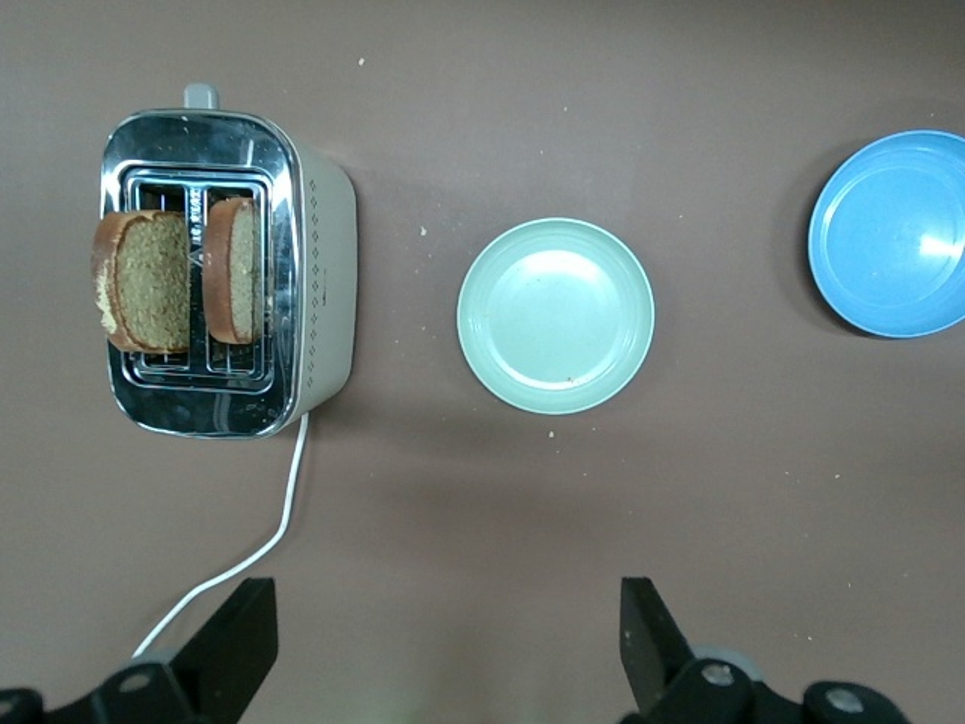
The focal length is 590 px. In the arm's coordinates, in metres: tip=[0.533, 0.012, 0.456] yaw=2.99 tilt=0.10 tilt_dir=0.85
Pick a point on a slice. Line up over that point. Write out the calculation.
Slice: at (139, 260)
Where the gripper would land: (501, 352)
Error right in the picture: about -0.250 m
Error up in the picture: about 0.098 m
Picture right, in the arm's axes = (cos(yaw), sin(yaw)) = (cos(2.99), sin(2.99)) = (-0.989, 0.151)
Picture up, in the arm's axes = (-sin(yaw), cos(yaw)) = (-0.151, -0.989)
Move = error right * picture right + error up * picture up = -0.250 * (-0.989, 0.151) + 0.098 * (-0.151, -0.989) = (0.232, -0.135) m
New position = tip + move = (0.533, 0.012) + (0.232, -0.135) = (0.765, -0.123) m
Length of the move = sqrt(0.232^2 + (-0.135)^2) = 0.268 m
Lined up before the move (within 0.02 m)? 0.268 >= 0.02, so no
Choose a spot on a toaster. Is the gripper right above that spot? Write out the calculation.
Toaster: at (175, 159)
Where the gripper would land: (501, 352)
Error right in the picture: about -0.230 m
Error up in the picture: about 0.171 m
Picture right, in the arm's axes = (cos(yaw), sin(yaw)) = (cos(2.99), sin(2.99)) = (-0.989, 0.151)
Picture up, in the arm's axes = (-sin(yaw), cos(yaw)) = (-0.151, -0.989)
Move = error right * picture right + error up * picture up = -0.230 * (-0.989, 0.151) + 0.171 * (-0.151, -0.989) = (0.202, -0.204) m
New position = tip + move = (0.533, 0.012) + (0.202, -0.204) = (0.735, -0.192) m
Length of the move = sqrt(0.202^2 + (-0.204)^2) = 0.287 m
Lined up (within 0.02 m)? 0.287 >= 0.02, so no
